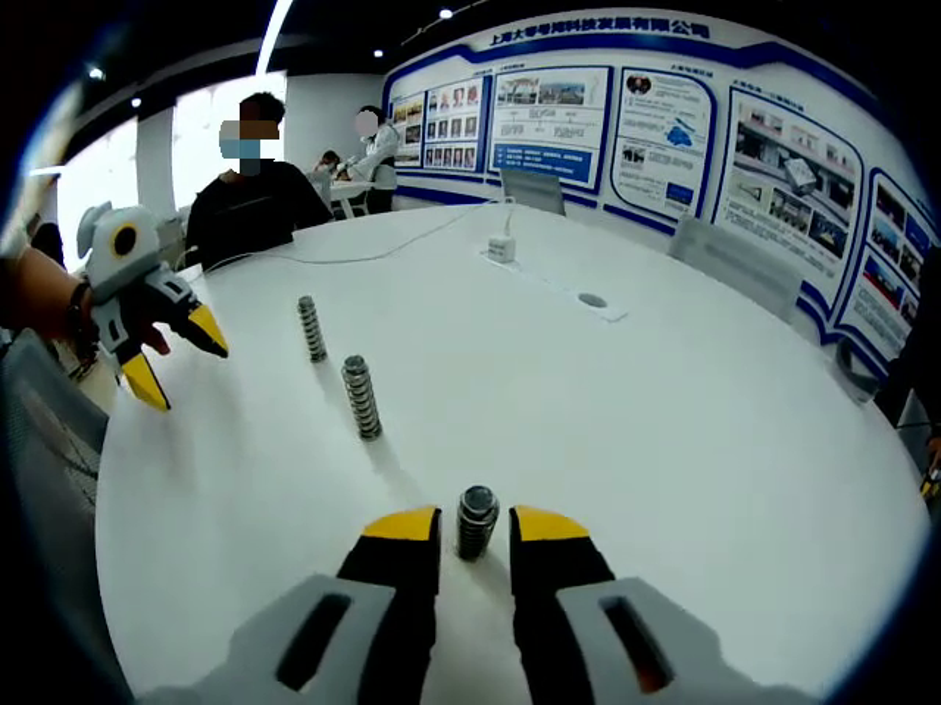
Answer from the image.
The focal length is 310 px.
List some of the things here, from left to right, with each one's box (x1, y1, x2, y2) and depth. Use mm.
metal spring: [297, 295, 328, 363]; 240 mm
gray chair: [306, 170, 332, 210]; 944 mm
metal spring: [343, 355, 382, 441]; 155 mm
blue white display board: [393, 93, 425, 167]; 2978 mm
blue white display board: [422, 78, 485, 172]; 2534 mm
metal spring: [457, 486, 500, 560]; 97 mm
blue white display board: [490, 66, 612, 189]; 1783 mm
gray chair: [500, 169, 566, 216]; 1452 mm

